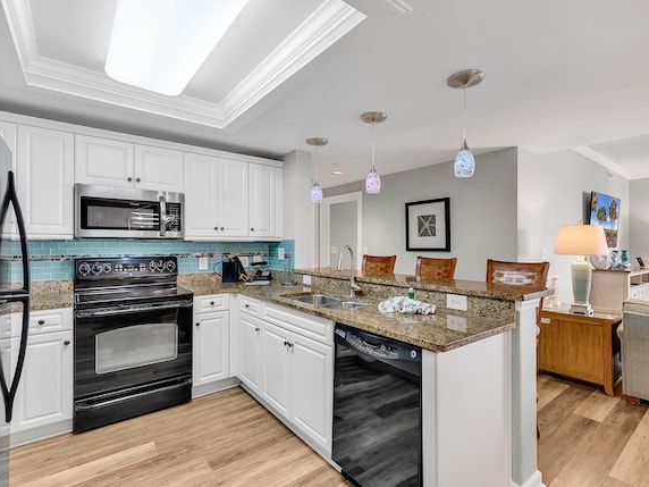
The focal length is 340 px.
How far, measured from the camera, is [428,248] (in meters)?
4.41

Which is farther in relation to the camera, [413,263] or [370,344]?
[413,263]

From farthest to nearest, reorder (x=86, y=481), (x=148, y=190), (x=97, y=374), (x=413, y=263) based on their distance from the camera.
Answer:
(x=413, y=263) > (x=148, y=190) > (x=97, y=374) > (x=86, y=481)

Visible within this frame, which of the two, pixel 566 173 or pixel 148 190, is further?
pixel 566 173

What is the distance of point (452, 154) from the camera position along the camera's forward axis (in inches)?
150

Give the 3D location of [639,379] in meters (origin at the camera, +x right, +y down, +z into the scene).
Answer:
(2.48, 1.07, 2.58)

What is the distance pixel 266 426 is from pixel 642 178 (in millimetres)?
7547

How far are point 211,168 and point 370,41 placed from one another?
2.14 m

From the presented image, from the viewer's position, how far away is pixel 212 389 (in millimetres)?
3038

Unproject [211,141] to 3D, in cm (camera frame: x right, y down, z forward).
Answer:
(-108, -99, 336)

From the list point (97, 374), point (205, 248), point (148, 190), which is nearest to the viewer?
point (97, 374)

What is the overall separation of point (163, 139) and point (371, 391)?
290 centimetres

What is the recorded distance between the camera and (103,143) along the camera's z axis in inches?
111

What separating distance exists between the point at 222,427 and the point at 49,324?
4.43 ft

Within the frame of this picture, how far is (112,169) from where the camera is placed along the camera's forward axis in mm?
2858

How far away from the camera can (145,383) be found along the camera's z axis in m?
2.65

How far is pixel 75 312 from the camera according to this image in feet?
7.94

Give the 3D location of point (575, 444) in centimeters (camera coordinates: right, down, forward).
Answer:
(162, 129, 213)

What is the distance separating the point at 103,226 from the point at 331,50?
7.41 ft

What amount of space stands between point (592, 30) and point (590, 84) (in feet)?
2.20

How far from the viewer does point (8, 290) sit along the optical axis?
4.90 ft

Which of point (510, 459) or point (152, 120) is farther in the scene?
point (152, 120)

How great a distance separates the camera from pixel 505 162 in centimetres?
354
